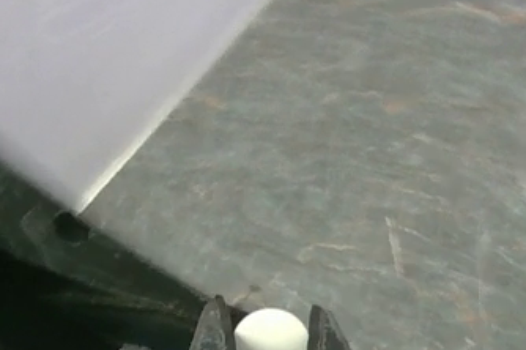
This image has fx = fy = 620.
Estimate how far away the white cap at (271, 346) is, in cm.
12.6
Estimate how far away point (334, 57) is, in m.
0.76
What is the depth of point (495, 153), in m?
0.62
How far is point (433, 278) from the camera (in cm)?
59.6
